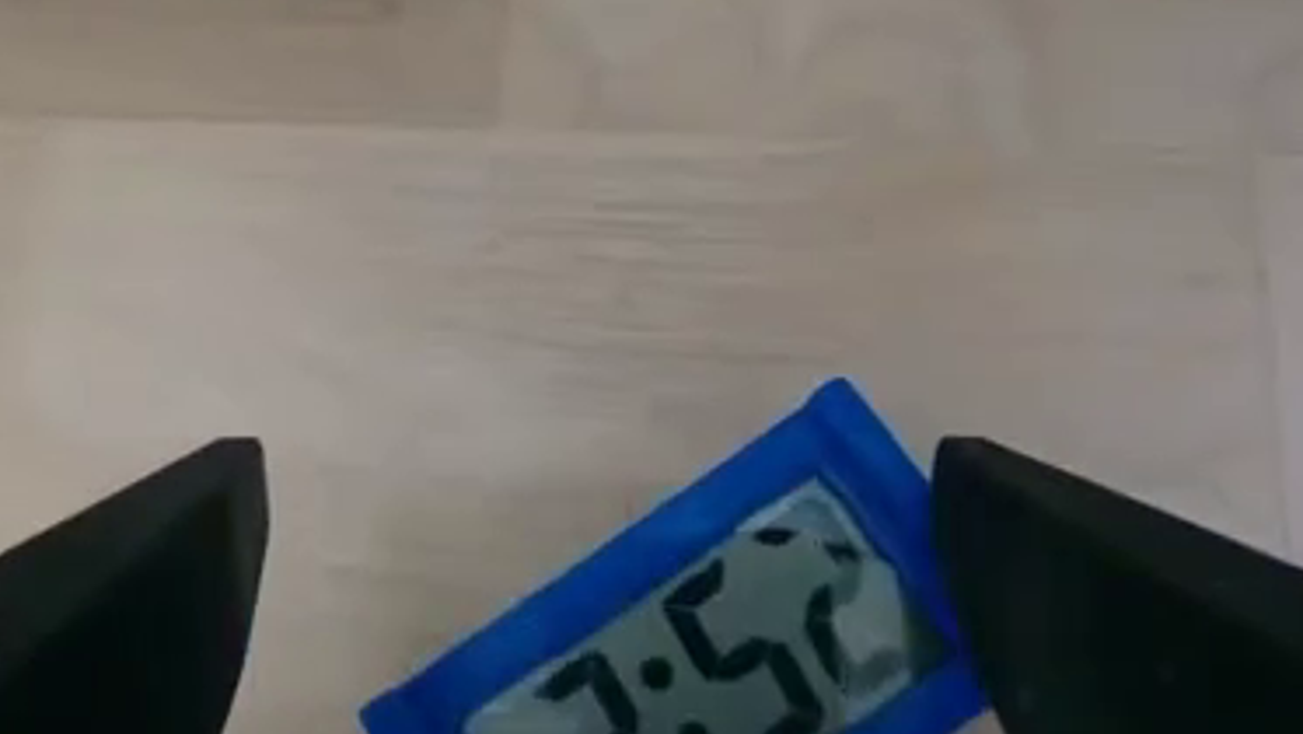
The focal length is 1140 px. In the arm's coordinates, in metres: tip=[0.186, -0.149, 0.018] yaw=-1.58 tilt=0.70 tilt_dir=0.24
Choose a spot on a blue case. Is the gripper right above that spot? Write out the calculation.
Blue case: pixel (826, 445)
Spot straight below the gripper: (621, 516)
Offset right in the picture ≈ 0.022 m
Offset up in the picture ≈ 0.005 m
Picture right, in the arm's axes = (cos(yaw), sin(yaw)) = (cos(-1.58), sin(-1.58)) = (-0.009, -1.000)
Picture up, in the arm's axes = (-sin(yaw), cos(yaw)) = (1.000, -0.009)
Move = offset right · picture right + offset up · picture up = 0.022 · (-0.009, -1.000) + 0.005 · (1.000, -0.009) = (0.005, -0.022) m
Goal = tip + move = (0.186, -0.149) + (0.005, -0.022) = (0.191, -0.171) m
Length of the move = √(0.005² + (-0.022)²) = 0.023 m
Lined up (within 0.02 m)? 0.023 ≥ 0.02, so no
